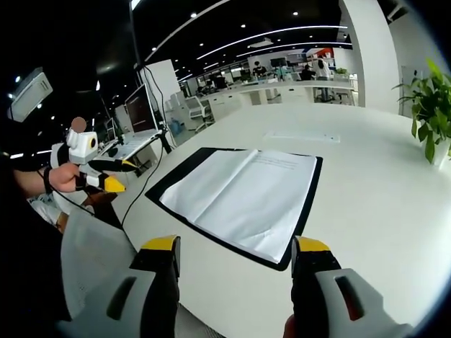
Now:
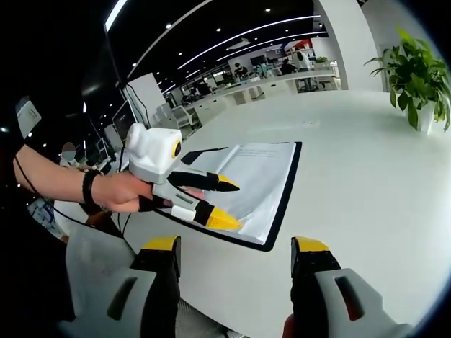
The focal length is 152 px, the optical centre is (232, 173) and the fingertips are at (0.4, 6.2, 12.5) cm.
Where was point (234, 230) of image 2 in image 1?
[249, 246]
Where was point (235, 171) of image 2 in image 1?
[253, 179]
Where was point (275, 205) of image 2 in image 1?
[293, 224]
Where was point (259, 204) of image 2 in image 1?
[278, 221]
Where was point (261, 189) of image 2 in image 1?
[280, 204]
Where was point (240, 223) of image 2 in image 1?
[256, 238]
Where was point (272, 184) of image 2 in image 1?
[291, 201]
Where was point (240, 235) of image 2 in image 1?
[255, 251]
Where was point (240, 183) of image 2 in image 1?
[258, 193]
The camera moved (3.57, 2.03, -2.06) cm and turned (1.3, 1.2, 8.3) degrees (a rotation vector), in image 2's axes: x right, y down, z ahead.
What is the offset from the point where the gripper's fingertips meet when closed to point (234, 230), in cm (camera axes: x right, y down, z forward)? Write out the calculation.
Same point in image 1: (249, 246)
Lens distortion: too large to triangulate
Depth ≈ 23.6 cm
Right of the camera ≈ 0.2 cm
Down from the camera ≈ 9.4 cm
From the fingertips = (right, down, depth) - fingertips = (0.2, 9.4, 23.6) - (0.4, 6.2, 12.5) = (-0.2, 3.2, 11.1) cm
Between the fingers? no
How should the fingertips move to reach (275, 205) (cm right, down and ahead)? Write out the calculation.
Same point in image 1: (293, 224)
Lens distortion: too large to triangulate
Depth ≈ 25.7 cm
Right of the camera ≈ 7.5 cm
Down from the camera ≈ 5.6 cm
From the fingertips = (right, down, depth) - fingertips = (7.5, 5.6, 25.7) - (0.4, 6.2, 12.5) = (7.1, -0.6, 13.2) cm
Between the fingers? no
